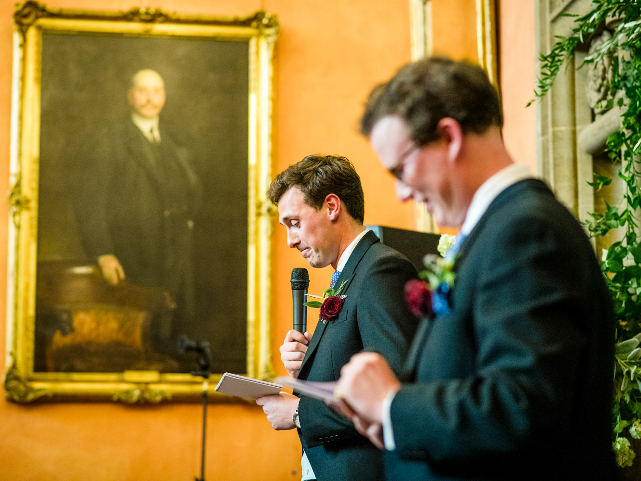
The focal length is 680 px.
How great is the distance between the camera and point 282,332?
512cm

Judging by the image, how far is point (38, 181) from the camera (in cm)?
504

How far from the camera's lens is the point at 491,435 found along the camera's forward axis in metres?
1.11

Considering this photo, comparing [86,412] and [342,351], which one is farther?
[86,412]

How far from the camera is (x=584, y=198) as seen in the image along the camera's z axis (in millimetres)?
3793

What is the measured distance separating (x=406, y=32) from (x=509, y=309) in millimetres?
4594

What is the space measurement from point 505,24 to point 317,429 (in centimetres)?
368

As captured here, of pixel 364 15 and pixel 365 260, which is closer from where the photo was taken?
pixel 365 260

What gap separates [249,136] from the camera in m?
5.17

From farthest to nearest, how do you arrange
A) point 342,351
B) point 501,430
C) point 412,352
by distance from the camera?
point 342,351 → point 412,352 → point 501,430

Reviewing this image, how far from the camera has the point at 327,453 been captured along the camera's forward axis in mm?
2220

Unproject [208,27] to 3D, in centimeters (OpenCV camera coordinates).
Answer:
(-86, -164, 524)

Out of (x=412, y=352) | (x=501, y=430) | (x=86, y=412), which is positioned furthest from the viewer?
(x=86, y=412)

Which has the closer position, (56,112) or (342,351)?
(342,351)

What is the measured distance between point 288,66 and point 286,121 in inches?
17.4

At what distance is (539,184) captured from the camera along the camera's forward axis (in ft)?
4.30

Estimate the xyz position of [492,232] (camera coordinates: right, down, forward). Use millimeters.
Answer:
(305, -15, 1226)

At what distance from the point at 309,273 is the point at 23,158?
90.2 inches

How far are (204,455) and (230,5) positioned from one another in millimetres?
3370

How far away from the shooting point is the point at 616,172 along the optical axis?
3.85 m

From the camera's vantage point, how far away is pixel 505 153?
1359 mm

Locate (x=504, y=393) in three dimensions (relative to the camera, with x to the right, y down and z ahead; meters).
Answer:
(0.30, 0.25, 1.11)

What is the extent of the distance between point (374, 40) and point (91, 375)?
3.31 meters
